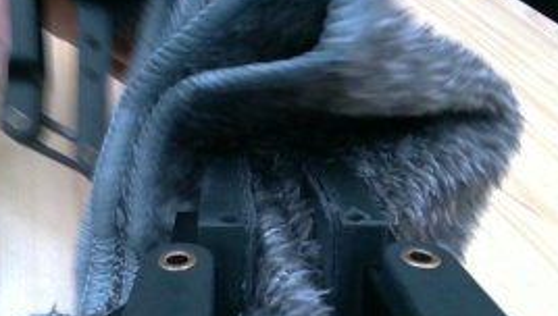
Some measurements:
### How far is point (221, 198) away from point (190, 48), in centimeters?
My estimate is 2.8 centimeters.

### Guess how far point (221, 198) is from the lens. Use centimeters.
The depth is 8.2 centimeters.

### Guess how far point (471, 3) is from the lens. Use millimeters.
525 millimeters, roughly.

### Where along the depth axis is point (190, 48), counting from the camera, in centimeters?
Somewhere near 8.2 centimeters.

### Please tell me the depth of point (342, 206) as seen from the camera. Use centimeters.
That's 8.1 centimeters.

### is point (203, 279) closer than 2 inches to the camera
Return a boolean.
false

